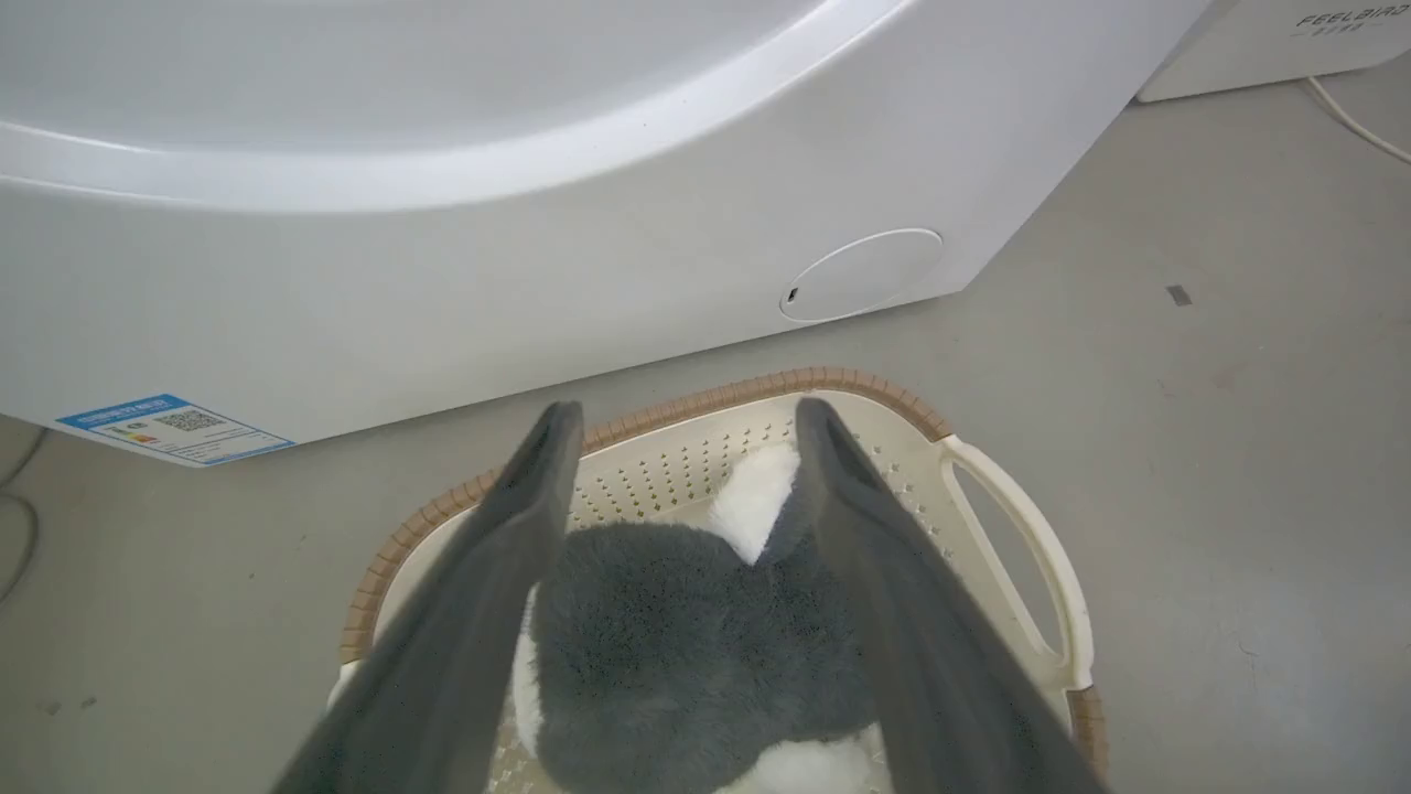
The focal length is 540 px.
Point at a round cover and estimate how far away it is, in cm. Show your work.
Location: (860, 272)
Edges: (779, 307), (942, 246)
Span in the image = √((942 - 779)² + (307 - 246)²) = 174 px
Actual span ≈ 11.6 cm
Depth = focal length × actual span / span in the image = 540 × 11.6 / 174 = 36.0 cm
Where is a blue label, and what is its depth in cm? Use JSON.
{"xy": [165, 424], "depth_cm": 32.0}
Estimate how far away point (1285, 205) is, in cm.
51.8
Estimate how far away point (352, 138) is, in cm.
20.2
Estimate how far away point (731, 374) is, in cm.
43.9
